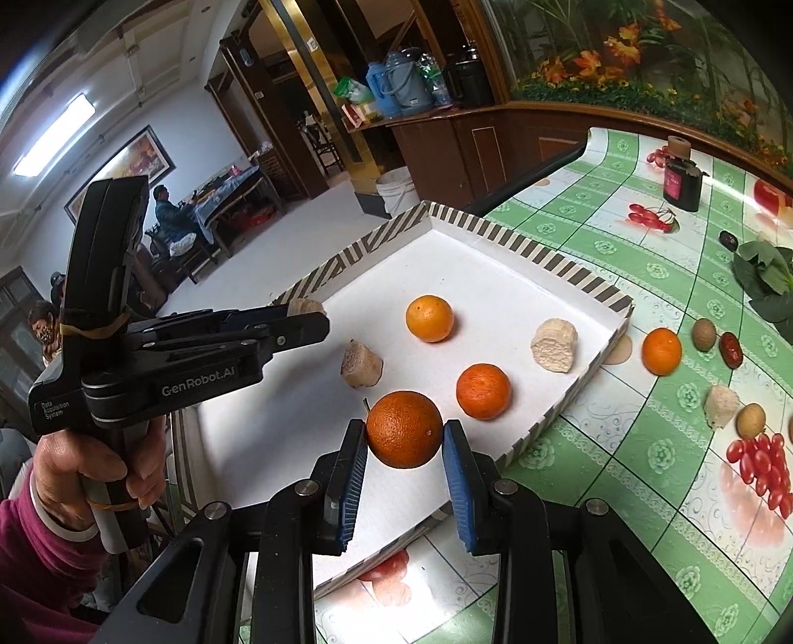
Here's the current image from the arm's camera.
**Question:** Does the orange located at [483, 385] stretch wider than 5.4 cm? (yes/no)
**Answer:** no

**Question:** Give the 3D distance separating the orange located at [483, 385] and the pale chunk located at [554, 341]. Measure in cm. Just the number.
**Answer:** 5.4

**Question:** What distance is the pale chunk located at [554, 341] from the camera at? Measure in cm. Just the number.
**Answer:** 16.9

